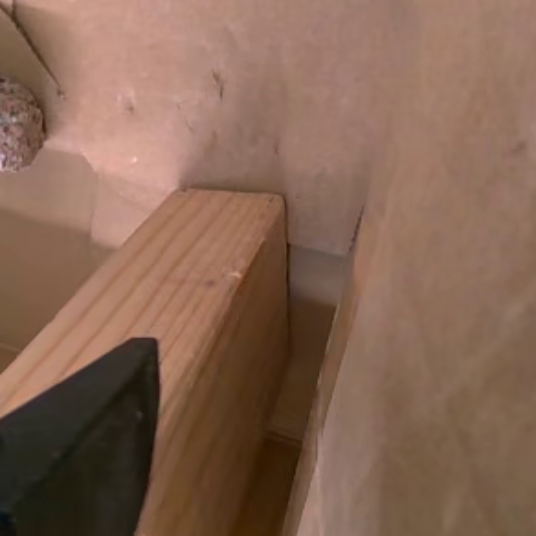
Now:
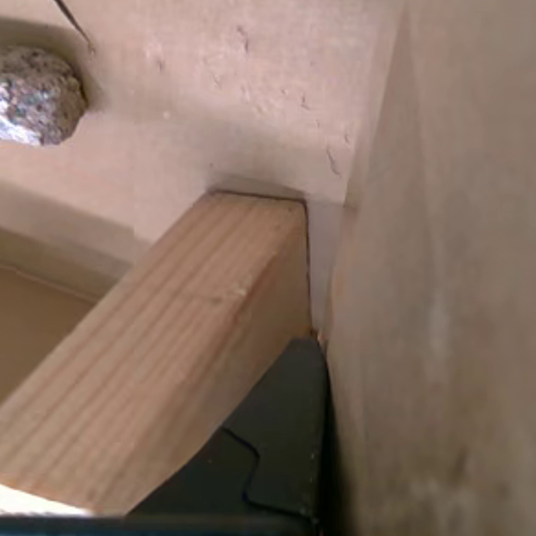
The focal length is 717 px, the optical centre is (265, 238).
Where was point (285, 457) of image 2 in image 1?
on the gripper
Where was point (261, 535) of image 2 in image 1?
on the gripper
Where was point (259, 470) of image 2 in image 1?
on the gripper
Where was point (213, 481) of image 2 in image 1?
on the gripper
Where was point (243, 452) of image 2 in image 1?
on the gripper
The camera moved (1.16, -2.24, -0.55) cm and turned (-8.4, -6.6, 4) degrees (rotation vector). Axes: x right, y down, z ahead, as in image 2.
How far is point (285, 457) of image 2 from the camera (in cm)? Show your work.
Same point in image 1: it moves with the camera, so can't triangulate
Depth by eye ≈ 6.8 cm
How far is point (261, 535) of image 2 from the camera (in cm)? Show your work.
Same point in image 1: it moves with the camera, so can't triangulate
Depth by eye ≈ 3.4 cm
